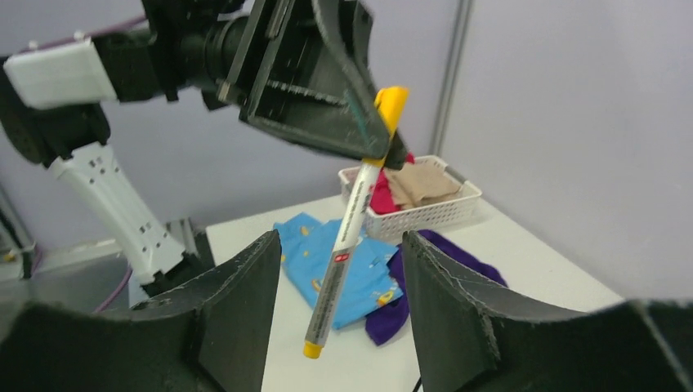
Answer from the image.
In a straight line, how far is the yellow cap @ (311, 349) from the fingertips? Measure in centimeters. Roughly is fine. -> About 7 centimeters from the yellow cap @ (311, 349).
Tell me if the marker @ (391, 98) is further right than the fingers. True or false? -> true
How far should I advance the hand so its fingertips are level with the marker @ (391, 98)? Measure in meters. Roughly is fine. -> Still 0.07 meters.
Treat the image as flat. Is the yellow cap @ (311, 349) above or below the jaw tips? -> The yellow cap @ (311, 349) appears below the jaw tips in the image.
